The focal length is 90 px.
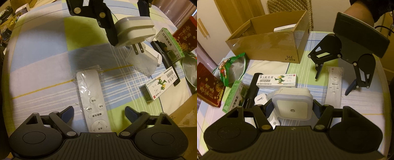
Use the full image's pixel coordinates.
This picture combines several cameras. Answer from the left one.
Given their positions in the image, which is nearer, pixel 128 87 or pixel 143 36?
pixel 143 36

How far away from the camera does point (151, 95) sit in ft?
0.492

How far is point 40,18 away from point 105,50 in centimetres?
25.8

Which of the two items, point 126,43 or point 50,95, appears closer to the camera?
point 126,43

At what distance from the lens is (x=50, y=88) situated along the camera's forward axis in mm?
154

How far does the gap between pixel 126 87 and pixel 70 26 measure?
20.9 centimetres

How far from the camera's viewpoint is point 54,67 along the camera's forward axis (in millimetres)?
165

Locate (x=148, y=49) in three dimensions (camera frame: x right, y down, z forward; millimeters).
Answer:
(128, -90, 196)

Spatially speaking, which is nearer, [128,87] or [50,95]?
[50,95]

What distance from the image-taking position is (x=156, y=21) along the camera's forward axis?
0.915 feet

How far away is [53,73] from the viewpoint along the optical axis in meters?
0.162

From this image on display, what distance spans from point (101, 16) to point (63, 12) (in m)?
0.251

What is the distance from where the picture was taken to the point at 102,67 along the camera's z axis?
7.02 inches

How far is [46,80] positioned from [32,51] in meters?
0.092

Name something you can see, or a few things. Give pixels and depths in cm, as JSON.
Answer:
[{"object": "white remote control", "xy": [93, 104], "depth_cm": 13.8}]

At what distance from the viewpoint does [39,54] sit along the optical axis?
16.9 cm

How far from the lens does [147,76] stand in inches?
7.40

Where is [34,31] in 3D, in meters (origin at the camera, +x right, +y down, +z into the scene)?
(-0.187, -0.157, 0.187)
